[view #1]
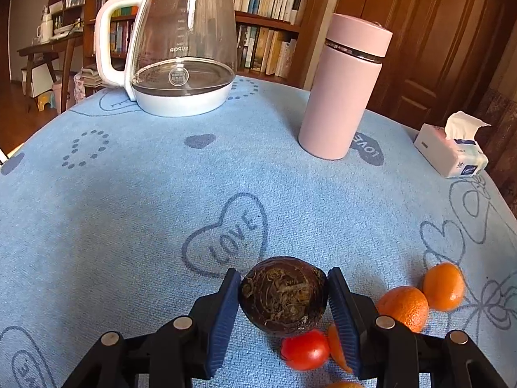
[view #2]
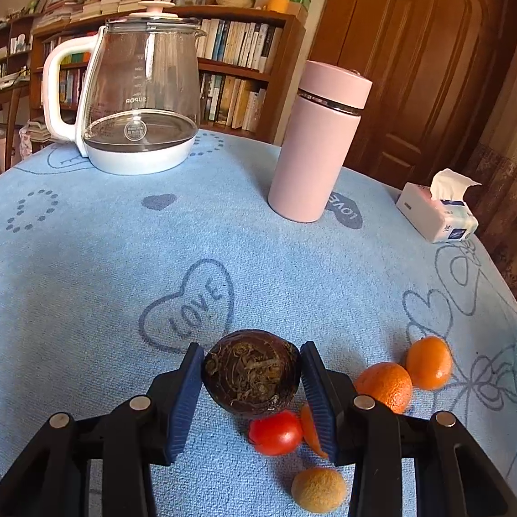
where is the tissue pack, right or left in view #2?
right
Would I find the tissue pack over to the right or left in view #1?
right
